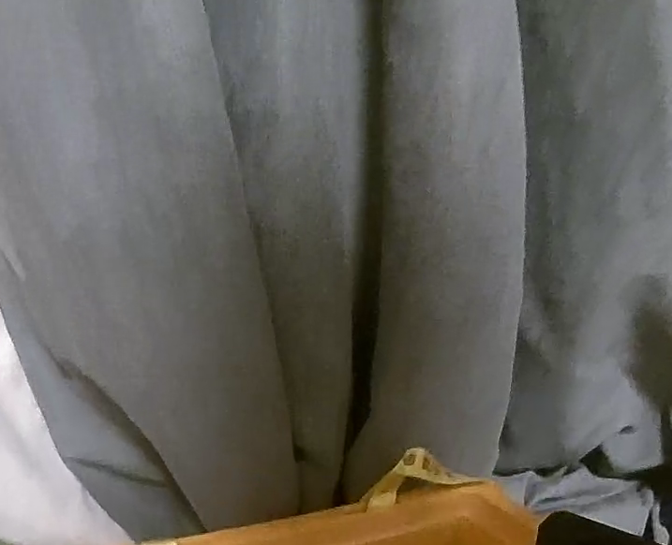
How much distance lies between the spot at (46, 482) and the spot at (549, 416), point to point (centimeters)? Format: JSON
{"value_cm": 39.8}
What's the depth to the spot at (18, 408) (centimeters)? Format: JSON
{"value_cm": 32.2}
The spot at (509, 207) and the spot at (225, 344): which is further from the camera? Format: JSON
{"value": "spot at (509, 207)"}
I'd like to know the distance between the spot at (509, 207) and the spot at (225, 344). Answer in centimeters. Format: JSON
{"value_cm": 19.2}
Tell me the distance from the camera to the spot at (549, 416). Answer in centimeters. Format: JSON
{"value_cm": 45.9}
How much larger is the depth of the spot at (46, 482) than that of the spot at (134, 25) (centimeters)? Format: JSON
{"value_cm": 7.8}
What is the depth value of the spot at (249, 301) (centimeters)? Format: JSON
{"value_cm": 29.3}
